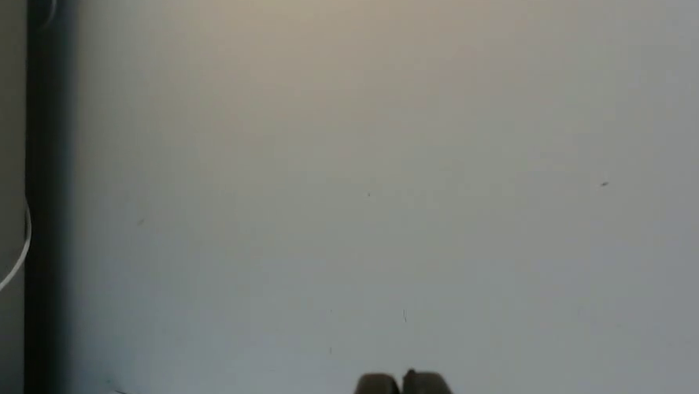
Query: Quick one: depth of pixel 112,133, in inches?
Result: About 30.8 inches
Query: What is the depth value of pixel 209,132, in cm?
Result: About 70.6 centimetres
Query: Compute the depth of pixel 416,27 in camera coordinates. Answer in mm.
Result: About 573 millimetres
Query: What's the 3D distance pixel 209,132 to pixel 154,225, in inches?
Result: About 5.0 inches
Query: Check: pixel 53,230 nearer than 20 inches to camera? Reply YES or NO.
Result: NO
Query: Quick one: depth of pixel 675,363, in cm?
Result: About 48.3 centimetres
